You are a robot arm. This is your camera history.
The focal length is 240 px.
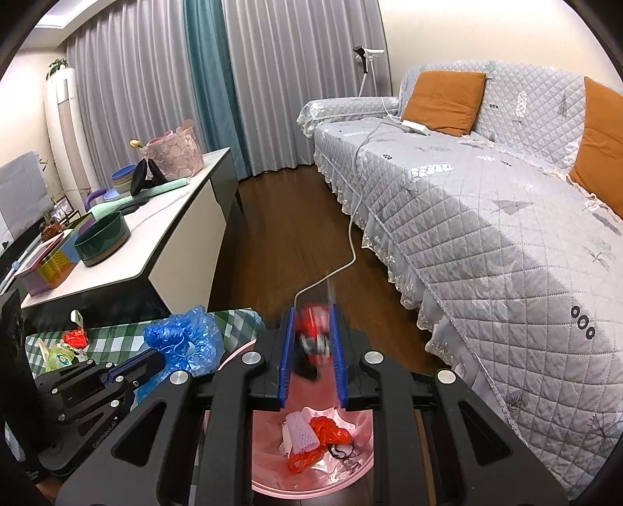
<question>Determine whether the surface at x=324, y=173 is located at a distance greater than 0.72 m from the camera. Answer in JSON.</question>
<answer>{"value": true}</answer>
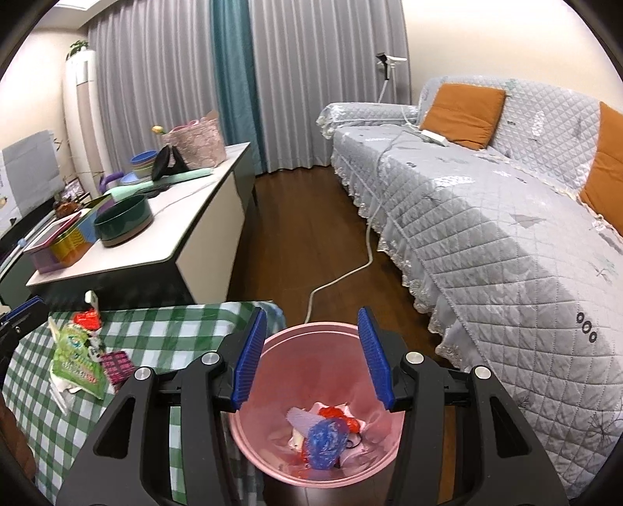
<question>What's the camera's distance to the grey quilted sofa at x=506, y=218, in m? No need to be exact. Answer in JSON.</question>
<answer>{"value_m": 0.3}</answer>
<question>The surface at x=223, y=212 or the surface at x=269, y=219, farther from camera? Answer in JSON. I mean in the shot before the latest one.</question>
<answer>{"value": "surface at x=269, y=219"}</answer>
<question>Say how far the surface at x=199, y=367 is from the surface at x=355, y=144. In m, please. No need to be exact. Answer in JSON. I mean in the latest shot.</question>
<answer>{"value_m": 1.1}</answer>
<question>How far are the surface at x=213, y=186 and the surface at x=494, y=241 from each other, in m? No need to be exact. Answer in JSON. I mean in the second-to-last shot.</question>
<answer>{"value_m": 0.8}</answer>
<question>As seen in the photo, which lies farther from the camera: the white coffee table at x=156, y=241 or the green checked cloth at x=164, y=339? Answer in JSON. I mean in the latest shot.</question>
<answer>{"value": "white coffee table"}</answer>
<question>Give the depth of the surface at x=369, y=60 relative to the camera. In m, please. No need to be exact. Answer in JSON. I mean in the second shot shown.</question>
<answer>{"value_m": 1.5}</answer>
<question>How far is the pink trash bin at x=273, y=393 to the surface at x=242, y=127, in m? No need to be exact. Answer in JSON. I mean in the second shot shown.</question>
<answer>{"value_m": 1.9}</answer>
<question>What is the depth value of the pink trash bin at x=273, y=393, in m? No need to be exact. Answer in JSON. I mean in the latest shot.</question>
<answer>{"value_m": 0.4}</answer>
